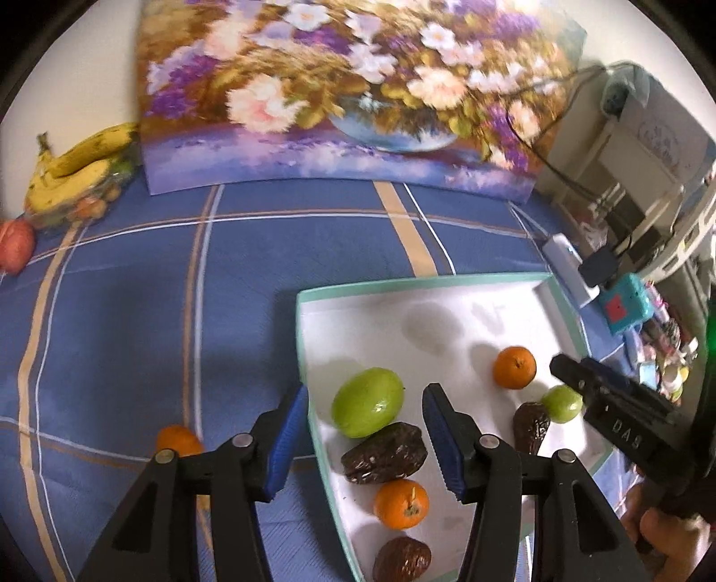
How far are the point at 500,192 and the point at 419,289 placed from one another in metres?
0.294

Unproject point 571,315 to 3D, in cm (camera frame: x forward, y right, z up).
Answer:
(25.0, 24.2, -0.1)

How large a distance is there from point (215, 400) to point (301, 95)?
30.3 cm

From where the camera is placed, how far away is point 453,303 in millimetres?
250

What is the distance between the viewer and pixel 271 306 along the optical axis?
211mm

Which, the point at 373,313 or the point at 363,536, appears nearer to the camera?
the point at 363,536

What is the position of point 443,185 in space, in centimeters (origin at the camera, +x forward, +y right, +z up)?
(35.2, 11.8, 18.5)

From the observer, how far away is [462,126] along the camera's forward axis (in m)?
0.283

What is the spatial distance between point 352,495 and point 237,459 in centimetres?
12.7

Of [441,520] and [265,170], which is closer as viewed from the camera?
[441,520]

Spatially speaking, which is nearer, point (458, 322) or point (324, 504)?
point (324, 504)

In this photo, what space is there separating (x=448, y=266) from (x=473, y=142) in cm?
20.4

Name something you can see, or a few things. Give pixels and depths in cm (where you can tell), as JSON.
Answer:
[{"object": "red apple", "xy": [14, 243]}, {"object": "flower painting", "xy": [349, 102], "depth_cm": 23.9}, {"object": "big green fruit", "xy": [366, 406], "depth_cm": 15.8}]

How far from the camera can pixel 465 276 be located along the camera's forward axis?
23.2 centimetres

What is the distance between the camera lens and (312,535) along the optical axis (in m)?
0.139

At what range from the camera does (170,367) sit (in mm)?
169

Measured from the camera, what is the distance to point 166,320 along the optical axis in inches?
7.22

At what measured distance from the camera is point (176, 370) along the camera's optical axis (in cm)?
17.0
